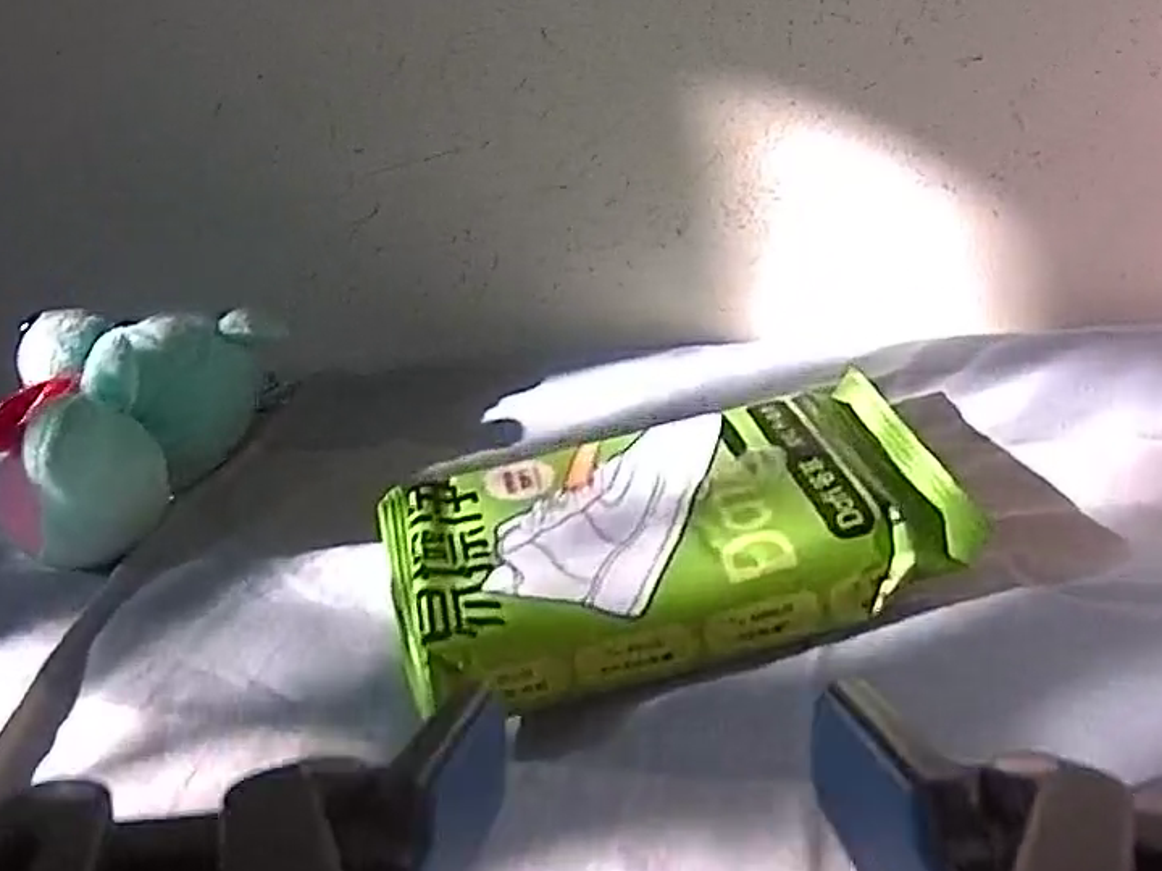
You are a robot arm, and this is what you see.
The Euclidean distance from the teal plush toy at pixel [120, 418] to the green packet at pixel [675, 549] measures 184 mm.
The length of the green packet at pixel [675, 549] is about 126 mm.
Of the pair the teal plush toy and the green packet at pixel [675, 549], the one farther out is the teal plush toy.
